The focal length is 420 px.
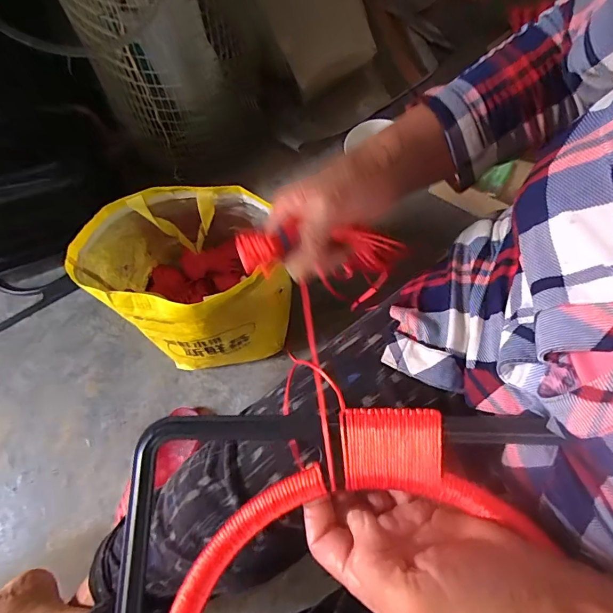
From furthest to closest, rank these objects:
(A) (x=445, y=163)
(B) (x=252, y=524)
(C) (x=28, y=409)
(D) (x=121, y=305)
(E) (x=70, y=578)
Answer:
(C) (x=28, y=409) → (E) (x=70, y=578) → (D) (x=121, y=305) → (A) (x=445, y=163) → (B) (x=252, y=524)

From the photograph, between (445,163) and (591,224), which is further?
(445,163)

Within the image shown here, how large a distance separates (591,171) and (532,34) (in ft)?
0.630

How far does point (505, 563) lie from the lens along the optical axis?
0.726ft

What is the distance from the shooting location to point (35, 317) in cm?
82.3

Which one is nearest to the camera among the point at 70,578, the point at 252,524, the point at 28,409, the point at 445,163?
the point at 252,524

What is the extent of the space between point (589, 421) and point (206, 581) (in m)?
0.241

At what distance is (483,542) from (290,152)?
824mm

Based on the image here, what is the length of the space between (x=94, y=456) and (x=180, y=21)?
0.679 m

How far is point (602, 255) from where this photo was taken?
214 millimetres

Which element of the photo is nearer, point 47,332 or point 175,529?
point 175,529

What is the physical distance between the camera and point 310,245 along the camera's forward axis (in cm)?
32.0

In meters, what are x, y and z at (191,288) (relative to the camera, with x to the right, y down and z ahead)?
(-0.196, -0.030, 0.710)

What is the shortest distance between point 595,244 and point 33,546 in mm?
829

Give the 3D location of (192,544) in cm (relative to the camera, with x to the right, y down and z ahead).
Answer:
(-10.0, 20.9, 36.7)

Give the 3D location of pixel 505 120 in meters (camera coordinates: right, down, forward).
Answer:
(0.166, -0.155, 0.349)

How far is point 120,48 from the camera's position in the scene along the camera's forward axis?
607mm

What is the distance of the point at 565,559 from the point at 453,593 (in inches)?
3.16

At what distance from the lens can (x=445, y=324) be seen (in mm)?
332

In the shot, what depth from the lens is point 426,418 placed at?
0.899ft

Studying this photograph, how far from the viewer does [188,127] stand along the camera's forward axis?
75.6 cm

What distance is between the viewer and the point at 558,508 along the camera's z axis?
0.264m

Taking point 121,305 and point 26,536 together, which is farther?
point 26,536
